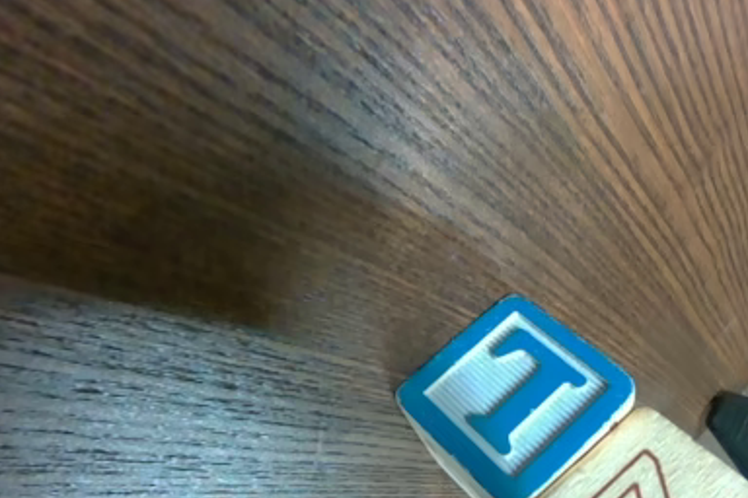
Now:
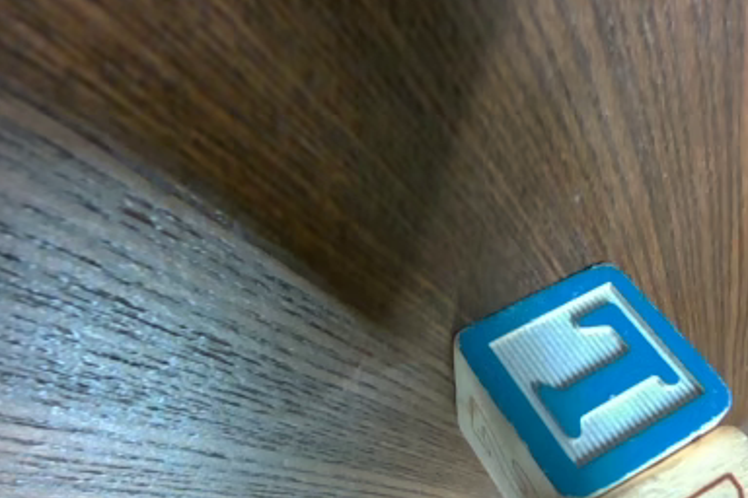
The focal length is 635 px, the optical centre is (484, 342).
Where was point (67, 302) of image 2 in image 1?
[57, 465]
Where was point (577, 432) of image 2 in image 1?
[508, 448]
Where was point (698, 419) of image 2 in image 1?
[608, 410]
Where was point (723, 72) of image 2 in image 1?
[539, 122]
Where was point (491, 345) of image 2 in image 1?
[426, 392]
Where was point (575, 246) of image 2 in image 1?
[474, 291]
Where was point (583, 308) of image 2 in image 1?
[498, 339]
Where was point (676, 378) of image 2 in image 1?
[585, 379]
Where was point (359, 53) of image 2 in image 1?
[209, 229]
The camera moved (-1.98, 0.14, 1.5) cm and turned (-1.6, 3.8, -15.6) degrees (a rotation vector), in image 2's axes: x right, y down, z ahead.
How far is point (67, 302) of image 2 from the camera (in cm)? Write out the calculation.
Same point in image 1: (57, 465)
Lens distortion: small
Without the rotation = (57, 465) rotated by (1.6, -3.8, 15.6) degrees = (-22, 322)
Shift in x = -22 - 67 = -89 px
Pixels from centre = -22 - 484 = -506 px
Depth = (focal length * move right - pixels from centre * move ahead) / shift = (635 * (-1.98) - (-506) * 1.5) / (-89) = (-1257.3 - (-759)) / (-89) = -498.3 / (-89) = 5.6 cm
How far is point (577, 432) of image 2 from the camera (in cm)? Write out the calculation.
Same point in image 1: (508, 448)
Lens distortion: small
Without the rotation = (508, 448) rotated by (1.6, -3.8, 15.6) degrees = (439, 427)
Shift in x = 439 - 577 = -138 px
Pixels from centre = 439 - 484 = -45 px
Depth = (focal length * move right - pixels from centre * move ahead) / shift = (635 * (-1.98) - (-45) * 1.5) / (-138) = (-1257.3 - (-67.5)) / (-138) = -1189.8 / (-138) = 8.6 cm
